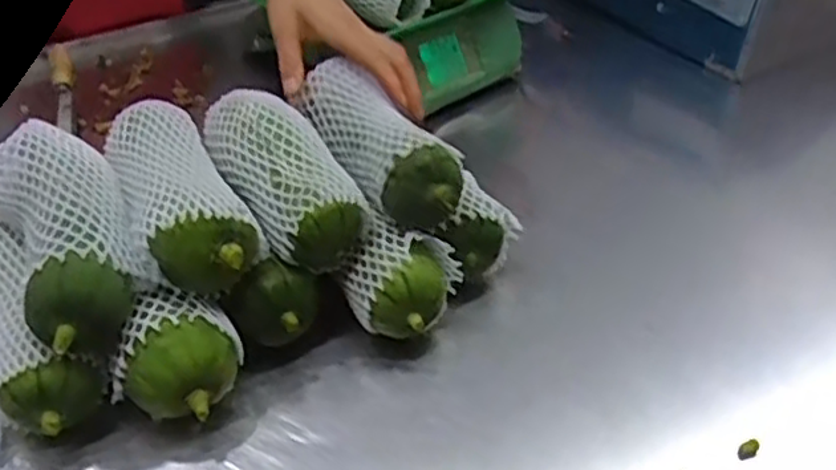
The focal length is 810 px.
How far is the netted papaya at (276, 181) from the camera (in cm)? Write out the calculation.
Opposite edges: (227, 93), (345, 263)
Actual size ≈ 16.6 cm
Size in pixels = √((345 - 227)² + (263 - 93)²) = 207 px
Depth = focal length × actual size / size in pixels = 810 × 16.6 / 207 = 65.0 cm
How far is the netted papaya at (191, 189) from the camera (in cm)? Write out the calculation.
Opposite edges: (120, 112), (231, 288)
Actual size ≈ 15.8 cm
Size in pixels = √((231 - 120)² + (288 - 112)²) = 208 px
Depth = focal length × actual size / size in pixels = 810 × 15.8 / 208 = 61.5 cm
